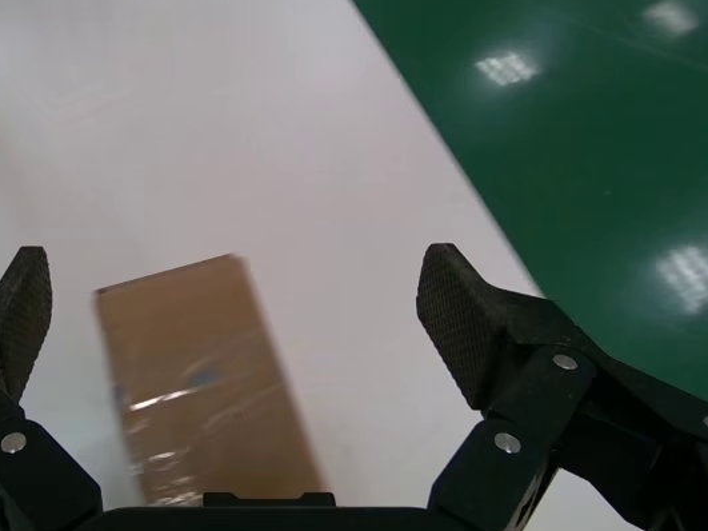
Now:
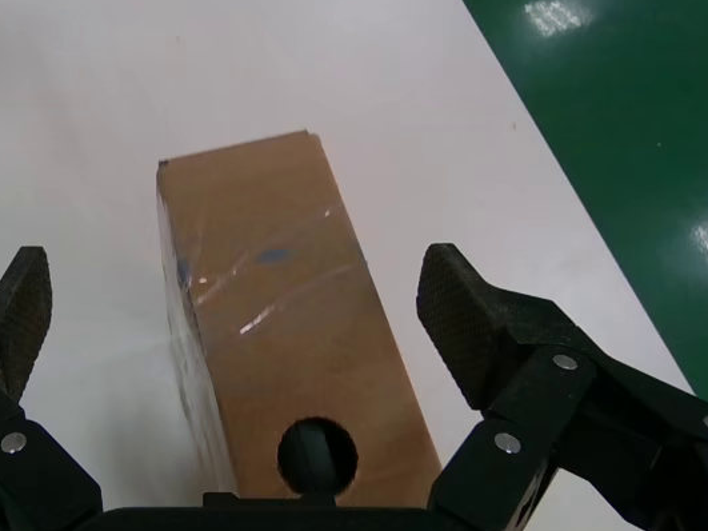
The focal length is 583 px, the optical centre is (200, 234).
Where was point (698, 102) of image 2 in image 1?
[638, 151]
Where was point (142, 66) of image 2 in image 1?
[103, 152]
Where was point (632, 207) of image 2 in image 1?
[588, 254]
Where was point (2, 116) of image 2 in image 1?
out of view
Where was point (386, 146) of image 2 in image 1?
[341, 221]
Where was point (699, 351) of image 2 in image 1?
hidden
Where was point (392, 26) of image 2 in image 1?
[341, 105]
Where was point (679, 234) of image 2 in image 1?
[634, 278]
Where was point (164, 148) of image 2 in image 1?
[127, 232]
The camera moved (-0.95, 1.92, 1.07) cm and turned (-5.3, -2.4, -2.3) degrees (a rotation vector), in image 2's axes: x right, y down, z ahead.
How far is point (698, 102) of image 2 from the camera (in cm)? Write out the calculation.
Match in image 1: (638, 151)
Lens distortion: small
Corrected for the turn = (638, 151) rotated by (5.3, 2.4, 2.3) degrees = (690, 111)
Parallax in y = 111 - 102 = 9 px, too small to triangulate
Depth: about 123.1 cm
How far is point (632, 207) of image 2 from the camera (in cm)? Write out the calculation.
Match in image 1: (588, 254)
Lens distortion: small
Corrected for the turn = (588, 254) rotated by (5.3, 2.4, 2.3) degrees = (624, 216)
Parallax in y = 216 - 207 = 9 px, too small to triangulate
Depth: about 115.6 cm
